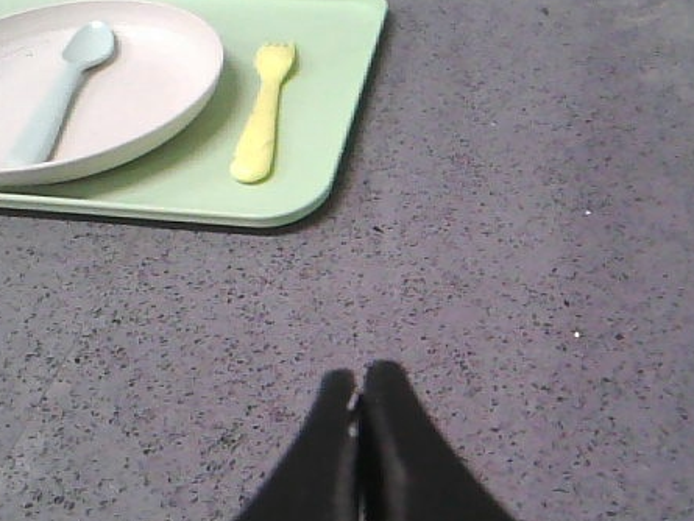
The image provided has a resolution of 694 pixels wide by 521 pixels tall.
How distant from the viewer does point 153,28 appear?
1.723 ft

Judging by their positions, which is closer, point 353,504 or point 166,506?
point 353,504

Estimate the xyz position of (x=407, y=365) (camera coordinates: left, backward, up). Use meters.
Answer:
(-0.025, -0.323, -0.044)

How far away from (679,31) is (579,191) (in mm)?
193

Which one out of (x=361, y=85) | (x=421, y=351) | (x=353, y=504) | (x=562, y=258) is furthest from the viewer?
(x=361, y=85)

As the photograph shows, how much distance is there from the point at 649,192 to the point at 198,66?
0.932 ft

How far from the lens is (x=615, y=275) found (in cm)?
35.3

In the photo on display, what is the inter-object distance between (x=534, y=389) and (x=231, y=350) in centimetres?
12.8

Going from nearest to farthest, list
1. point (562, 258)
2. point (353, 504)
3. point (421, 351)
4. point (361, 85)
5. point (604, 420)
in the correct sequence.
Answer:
point (353, 504), point (604, 420), point (421, 351), point (562, 258), point (361, 85)

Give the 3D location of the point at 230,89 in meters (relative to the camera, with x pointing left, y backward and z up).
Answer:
(0.075, -0.487, 0.109)

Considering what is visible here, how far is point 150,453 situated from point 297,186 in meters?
0.16

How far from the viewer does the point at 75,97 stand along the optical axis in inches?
18.87

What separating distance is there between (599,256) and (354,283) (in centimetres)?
11.6

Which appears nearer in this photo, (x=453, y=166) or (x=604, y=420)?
(x=604, y=420)

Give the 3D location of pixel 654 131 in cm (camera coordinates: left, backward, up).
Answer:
(-17.3, -42.9, 7.3)

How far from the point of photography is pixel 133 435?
1.015ft

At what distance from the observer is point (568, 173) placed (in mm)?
408

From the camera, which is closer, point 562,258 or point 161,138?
point 562,258

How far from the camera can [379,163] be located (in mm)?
425

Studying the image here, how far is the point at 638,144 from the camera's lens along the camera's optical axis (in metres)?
0.42

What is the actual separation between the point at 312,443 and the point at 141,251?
12.24 inches

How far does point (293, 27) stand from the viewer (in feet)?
1.78

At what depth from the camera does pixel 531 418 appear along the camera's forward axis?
0.30 m
